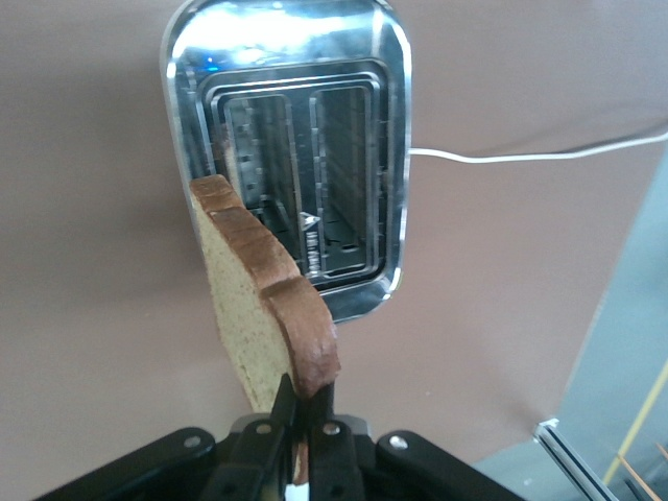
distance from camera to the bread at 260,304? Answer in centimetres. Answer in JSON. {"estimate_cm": 15.2}
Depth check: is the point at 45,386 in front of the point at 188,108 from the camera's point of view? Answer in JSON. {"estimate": false}
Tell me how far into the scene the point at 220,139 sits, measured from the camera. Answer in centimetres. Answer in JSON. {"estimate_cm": 24.5}
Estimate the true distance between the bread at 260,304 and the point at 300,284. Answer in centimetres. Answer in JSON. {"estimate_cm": 1.7}
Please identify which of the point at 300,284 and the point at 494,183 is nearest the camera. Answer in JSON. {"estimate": "point at 300,284"}
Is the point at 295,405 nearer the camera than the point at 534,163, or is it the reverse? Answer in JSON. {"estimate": "point at 295,405"}
